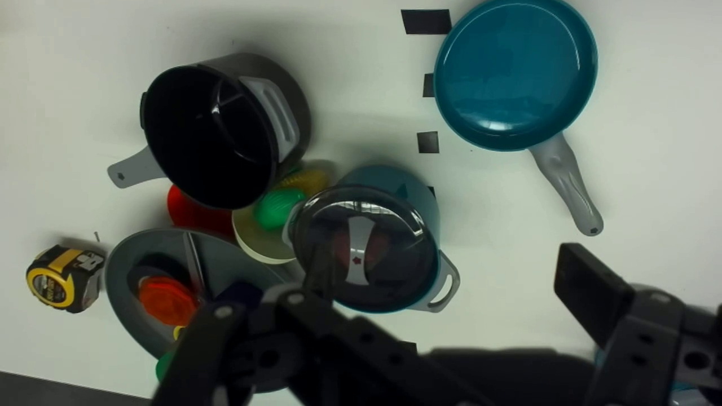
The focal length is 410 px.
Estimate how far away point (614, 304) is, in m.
0.123
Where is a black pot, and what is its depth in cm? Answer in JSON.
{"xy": [224, 105], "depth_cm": 37.7}
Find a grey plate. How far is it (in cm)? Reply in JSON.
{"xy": [229, 265], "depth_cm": 45.4}
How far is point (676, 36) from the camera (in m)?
0.296
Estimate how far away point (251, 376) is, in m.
0.113
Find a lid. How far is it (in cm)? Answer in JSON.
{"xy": [359, 234], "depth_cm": 30.9}
